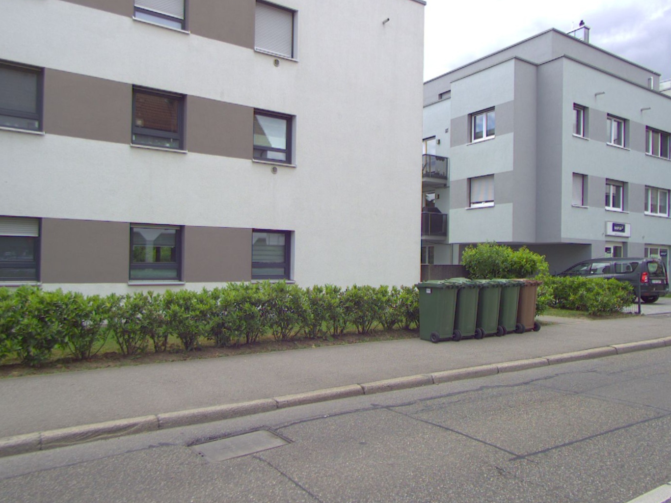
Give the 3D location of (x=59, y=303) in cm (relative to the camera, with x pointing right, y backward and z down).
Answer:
(-361, -605, 65)

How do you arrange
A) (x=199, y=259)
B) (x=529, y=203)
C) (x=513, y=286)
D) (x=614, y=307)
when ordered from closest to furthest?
1. (x=513, y=286)
2. (x=199, y=259)
3. (x=614, y=307)
4. (x=529, y=203)

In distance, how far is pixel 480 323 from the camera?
9412 millimetres

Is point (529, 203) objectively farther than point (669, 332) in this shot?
Yes

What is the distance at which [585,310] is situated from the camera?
43.6 feet

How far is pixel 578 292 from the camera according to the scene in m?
13.4

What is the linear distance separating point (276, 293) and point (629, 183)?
21.7 meters

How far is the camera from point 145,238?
1122 centimetres

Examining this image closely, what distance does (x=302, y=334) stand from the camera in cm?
838

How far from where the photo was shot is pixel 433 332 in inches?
344

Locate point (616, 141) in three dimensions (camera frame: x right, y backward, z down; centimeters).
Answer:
(1285, -2331, -486)

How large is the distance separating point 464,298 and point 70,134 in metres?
8.70

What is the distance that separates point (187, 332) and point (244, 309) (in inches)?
37.0

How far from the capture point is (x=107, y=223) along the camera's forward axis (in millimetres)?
10375

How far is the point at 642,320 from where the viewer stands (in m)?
11.9

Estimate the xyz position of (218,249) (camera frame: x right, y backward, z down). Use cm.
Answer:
(-294, -1190, -5)

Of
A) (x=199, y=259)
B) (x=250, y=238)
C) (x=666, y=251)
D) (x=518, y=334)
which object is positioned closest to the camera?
(x=518, y=334)

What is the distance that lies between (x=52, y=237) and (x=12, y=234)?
77cm

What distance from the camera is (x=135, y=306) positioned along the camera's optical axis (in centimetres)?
678

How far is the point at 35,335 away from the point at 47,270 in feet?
15.1

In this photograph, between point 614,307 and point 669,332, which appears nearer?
point 669,332

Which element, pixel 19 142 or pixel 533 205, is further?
pixel 533 205

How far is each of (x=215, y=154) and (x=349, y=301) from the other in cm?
545
